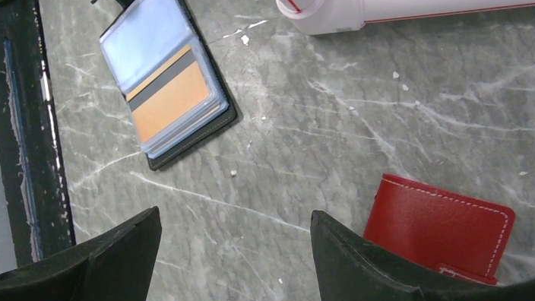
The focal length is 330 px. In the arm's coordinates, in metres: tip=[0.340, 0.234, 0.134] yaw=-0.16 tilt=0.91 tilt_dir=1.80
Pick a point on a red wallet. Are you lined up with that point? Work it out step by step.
Red wallet: pixel (444, 229)
Spot straight below the gripper: (308, 193)
Error right in the picture ≈ 0.091 m
Error up in the picture ≈ -0.015 m
Picture right, in the arm's axes = (cos(yaw), sin(yaw)) = (cos(-0.16), sin(-0.16)) = (0.987, -0.159)
Picture up, in the arm's axes = (-sin(yaw), cos(yaw)) = (0.159, 0.987)
Move = error right × picture right + error up × picture up = 0.091 × (0.987, -0.159) + (-0.015) × (0.159, 0.987) = (0.087, -0.029) m
Target = tip + move = (0.340, 0.234) + (0.087, -0.029) = (0.427, 0.205) m
Length of the move = √(0.087² + (-0.029)²) = 0.092 m
Lined up (within 0.02 m)? 0.092 ≥ 0.02, so no
